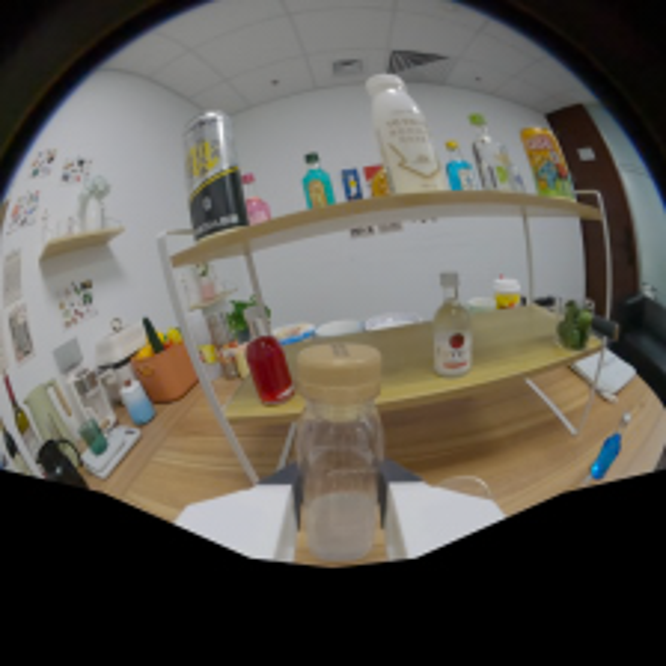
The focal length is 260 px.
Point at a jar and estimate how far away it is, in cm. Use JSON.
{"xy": [337, 432], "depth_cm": 9.6}
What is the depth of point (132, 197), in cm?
80.4
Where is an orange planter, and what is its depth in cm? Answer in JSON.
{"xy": [167, 376], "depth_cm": 60.5}
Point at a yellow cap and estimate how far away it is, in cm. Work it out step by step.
Position in the image: (337, 373)
Edge pixels: (298, 373), (379, 373)
Size in the image = 379 − 298 = 81 px
True size ≈ 3.0 cm
Depth = focal length × true size / size in the image = 260 × 3.0 / 81 = 9.6 cm
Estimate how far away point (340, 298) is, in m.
2.073
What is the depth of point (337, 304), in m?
2.090
